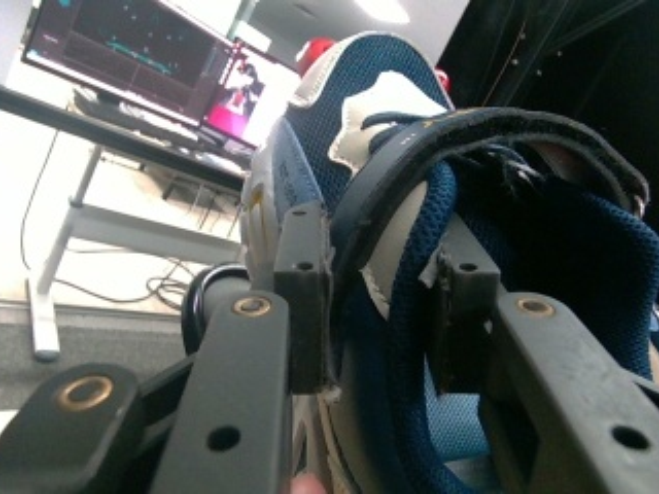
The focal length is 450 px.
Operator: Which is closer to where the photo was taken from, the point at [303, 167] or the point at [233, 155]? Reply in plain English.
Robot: The point at [303, 167], I think.
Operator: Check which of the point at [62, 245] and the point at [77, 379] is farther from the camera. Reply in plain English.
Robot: It would be the point at [62, 245].
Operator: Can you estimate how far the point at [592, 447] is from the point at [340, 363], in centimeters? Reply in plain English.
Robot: Around 5.3 centimetres.
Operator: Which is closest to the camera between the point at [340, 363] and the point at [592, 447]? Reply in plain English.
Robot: The point at [592, 447] sits closer.
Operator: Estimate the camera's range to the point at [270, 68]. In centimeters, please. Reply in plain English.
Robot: Estimated at 178.1 centimetres.
